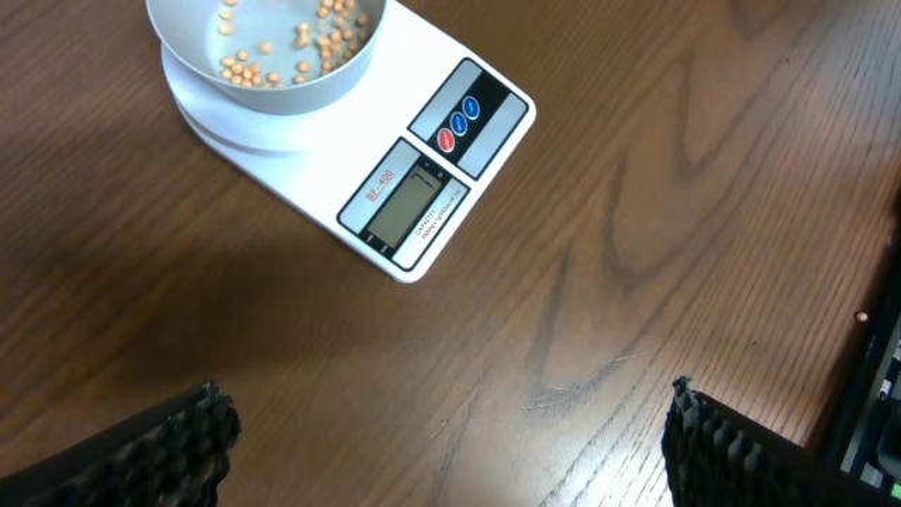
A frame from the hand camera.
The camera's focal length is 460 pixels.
how much left or right till im lined up with the display near (392, 223)
A) right by 38 millimeters
B) left by 38 millimeters
B)
Measure how far the scale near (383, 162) is from the gripper's fingertips.
A) 108 millimeters
B) 55 millimeters
C) 210 millimeters
D) 409 millimeters
C)
Along the gripper's pointing direction, how far is the fingertip plane from the display near (392, 223)?
A) 39 millimeters
B) 85 millimeters
C) 185 millimeters
C)
